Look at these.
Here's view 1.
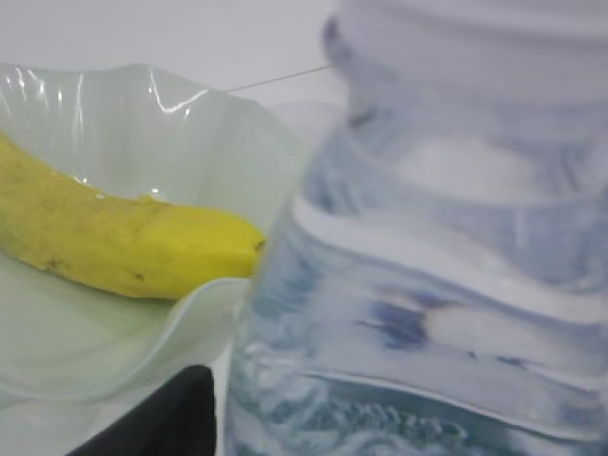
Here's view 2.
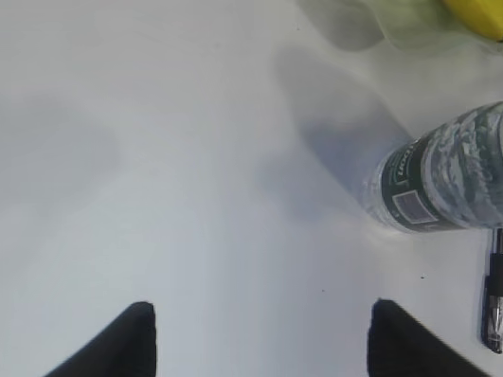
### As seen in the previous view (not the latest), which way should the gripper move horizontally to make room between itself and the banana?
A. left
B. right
B

